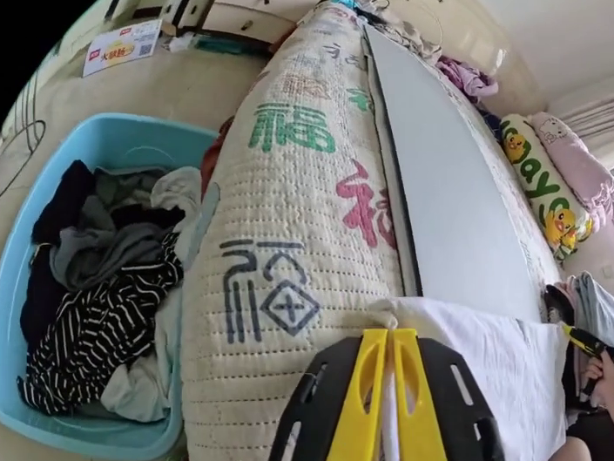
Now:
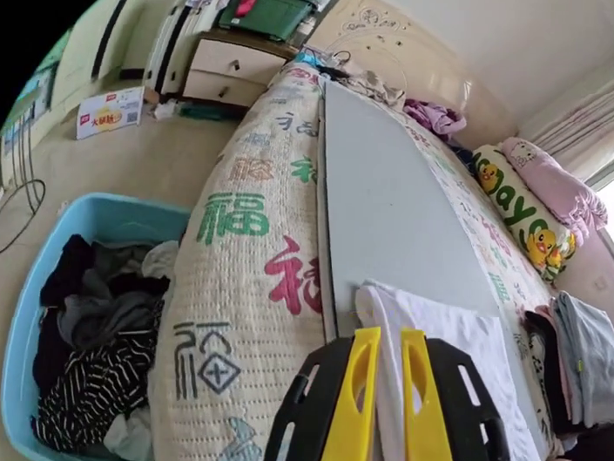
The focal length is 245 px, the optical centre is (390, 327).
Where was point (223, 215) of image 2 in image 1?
[281, 124]
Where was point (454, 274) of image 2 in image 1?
[498, 235]
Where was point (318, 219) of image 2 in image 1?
[384, 150]
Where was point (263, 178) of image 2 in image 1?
[321, 96]
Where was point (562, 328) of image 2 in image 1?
[581, 306]
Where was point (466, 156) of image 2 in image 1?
[493, 122]
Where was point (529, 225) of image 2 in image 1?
[551, 201]
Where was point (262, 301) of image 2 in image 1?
[337, 225]
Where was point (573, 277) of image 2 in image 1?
[582, 260]
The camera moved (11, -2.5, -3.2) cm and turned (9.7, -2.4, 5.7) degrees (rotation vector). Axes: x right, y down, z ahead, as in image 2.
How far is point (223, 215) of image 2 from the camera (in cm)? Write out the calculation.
Match in image 1: (281, 124)
Lens distortion: too large to triangulate
Depth by eye ≈ 30.6 cm
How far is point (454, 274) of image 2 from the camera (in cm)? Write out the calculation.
Match in image 1: (498, 235)
Lens distortion: too large to triangulate
Depth by eye ≈ 61.2 cm
